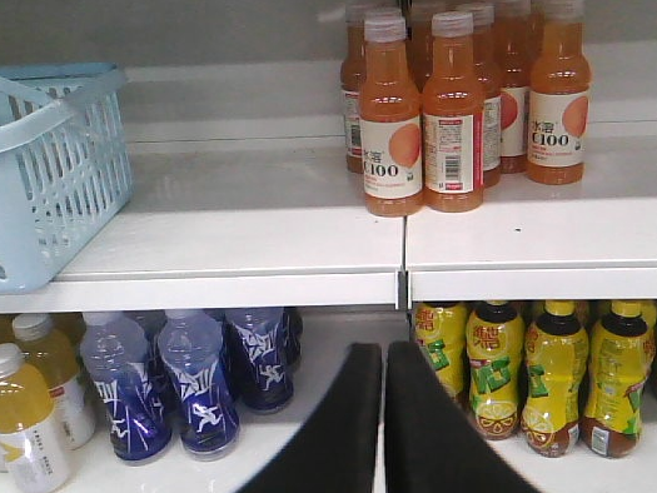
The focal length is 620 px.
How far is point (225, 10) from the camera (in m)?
0.798
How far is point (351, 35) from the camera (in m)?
0.699
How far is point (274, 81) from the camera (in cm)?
83.1
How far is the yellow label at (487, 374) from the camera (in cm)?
69.9
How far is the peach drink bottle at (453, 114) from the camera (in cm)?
61.1
